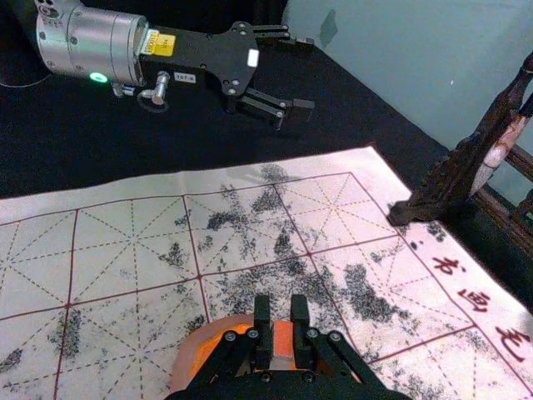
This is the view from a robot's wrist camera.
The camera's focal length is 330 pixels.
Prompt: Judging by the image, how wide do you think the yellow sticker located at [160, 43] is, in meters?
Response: 0.023 meters or so.

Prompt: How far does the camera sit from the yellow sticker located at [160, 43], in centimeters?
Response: Roughly 27.0 centimeters.

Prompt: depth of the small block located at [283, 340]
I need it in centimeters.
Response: Around 15.1 centimeters.

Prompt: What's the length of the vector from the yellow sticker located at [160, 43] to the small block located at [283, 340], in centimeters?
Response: Best guess: 24.7 centimeters.

